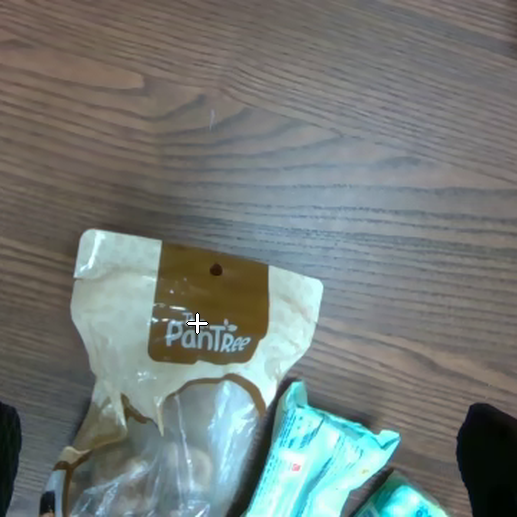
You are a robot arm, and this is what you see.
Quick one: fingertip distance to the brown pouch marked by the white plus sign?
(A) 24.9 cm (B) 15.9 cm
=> B
